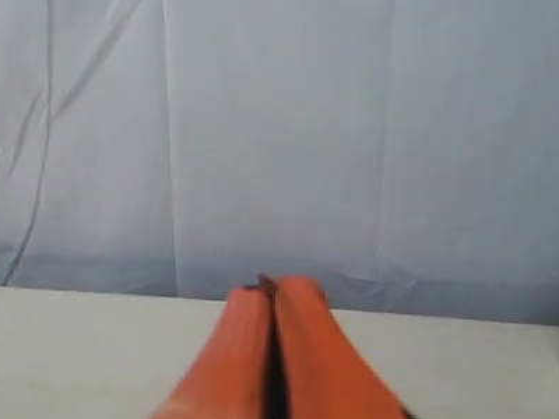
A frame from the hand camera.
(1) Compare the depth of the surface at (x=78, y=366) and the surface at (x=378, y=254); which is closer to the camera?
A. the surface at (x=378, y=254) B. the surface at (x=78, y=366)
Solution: B
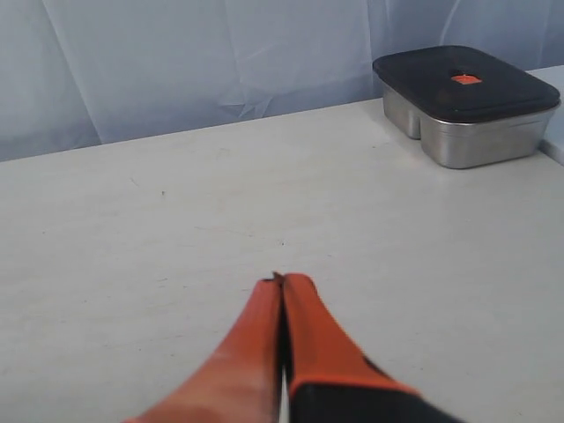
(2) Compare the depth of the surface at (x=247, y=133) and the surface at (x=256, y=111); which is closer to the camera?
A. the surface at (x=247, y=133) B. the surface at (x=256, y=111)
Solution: A
